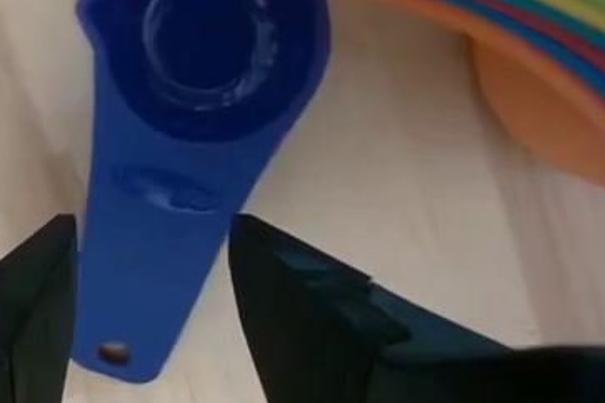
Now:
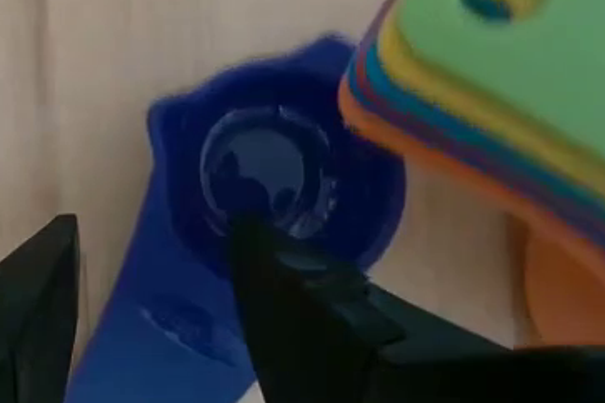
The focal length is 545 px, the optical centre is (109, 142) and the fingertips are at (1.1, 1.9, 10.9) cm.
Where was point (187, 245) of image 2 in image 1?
[147, 122]
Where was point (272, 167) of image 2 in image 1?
[209, 29]
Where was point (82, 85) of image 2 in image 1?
[25, 1]
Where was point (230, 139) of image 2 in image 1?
[165, 13]
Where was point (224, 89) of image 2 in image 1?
out of view
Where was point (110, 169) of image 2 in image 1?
[69, 69]
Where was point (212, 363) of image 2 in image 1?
[192, 215]
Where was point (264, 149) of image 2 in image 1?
[197, 13]
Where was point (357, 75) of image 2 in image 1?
out of view
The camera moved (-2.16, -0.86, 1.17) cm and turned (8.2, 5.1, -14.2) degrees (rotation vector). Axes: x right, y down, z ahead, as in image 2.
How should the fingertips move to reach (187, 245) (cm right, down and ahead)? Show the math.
Same point in image 1: (147, 122)
Lens distortion: small
Corrected for the turn = (147, 122) rotated by (-8.2, -5.1, 14.2) degrees = (93, 203)
Shift in x = 93 − 187 = -94 px
Pixels from centre = 93 − 109 = -16 px
Depth = (focal length × move right − pixels from centre × move ahead) ÷ shift = (545 × (-2.16) − (-16) × 1.17) ÷ (-94) = (-1177.2 − (-18.72)) ÷ (-94) = -1158.48 ÷ (-94) = 12.3 cm
Right of the camera = (x − centre x) × depth ÷ focal length = (187 − 109) × 12.3 ÷ 545 = 1.8 cm
Down from the camera = (y − centre y) × depth ÷ focal length = (245 − 142) × 12.3 ÷ 545 = 2.3 cm
From the fingertips = (right, down, depth) − fingertips = (1.8, 2.3, 12.3) − (1.1, 1.9, 10.9) = (0.7, 0.4, 1.4) cm
Between the fingers? maybe
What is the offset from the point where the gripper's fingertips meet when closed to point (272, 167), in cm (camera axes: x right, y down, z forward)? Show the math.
Same point in image 1: (209, 29)
Lens distortion: small
Corrected for the turn = (209, 29) rotated by (-8.2, -5.1, 14.2) degrees = (173, 130)
Shift in x = 173 − 272 = -99 px
Pixels from centre = 173 − 109 = 64 px
Depth = (focal length × move right − pixels from centre × move ahead) ÷ shift = (545 × (-2.16) − 64 × 1.17) ÷ (-99) = (-1177.2 − 74.88) ÷ (-99) = -1252.08 ÷ (-99) = 12.6 cm
Right of the camera = (x − centre x) × depth ÷ focal length = (272 − 109) × 12.6 ÷ 545 = 3.8 cm
Down from the camera = (y − centre y) × depth ÷ focal length = (167 − 142) × 12.6 ÷ 545 = 0.6 cm
From the fingertips = (right, down, depth) − fingertips = (3.8, 0.6, 12.6) − (1.1, 1.9, 10.9) = (2.7, -1.3, 1.7) cm
Between the fingers? no
